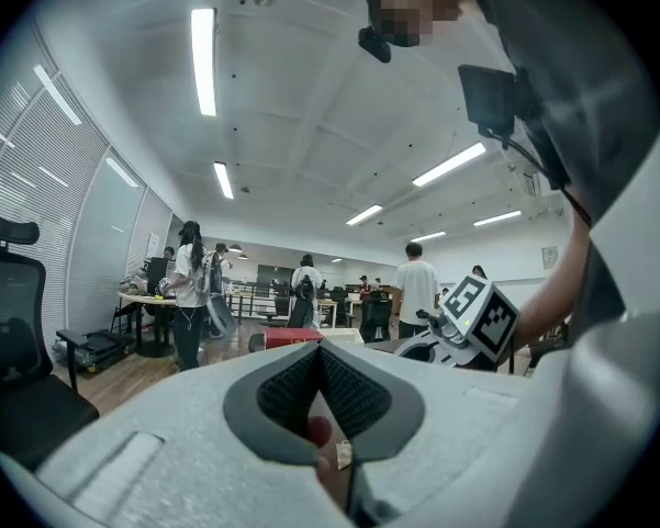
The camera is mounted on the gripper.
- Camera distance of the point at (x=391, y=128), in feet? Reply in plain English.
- 7.7 feet, roughly.
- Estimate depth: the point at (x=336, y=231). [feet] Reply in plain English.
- 18.7 feet, roughly.
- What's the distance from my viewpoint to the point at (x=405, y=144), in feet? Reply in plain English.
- Somewhere near 8.5 feet.
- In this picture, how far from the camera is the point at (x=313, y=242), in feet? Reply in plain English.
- It's 17.5 feet away.
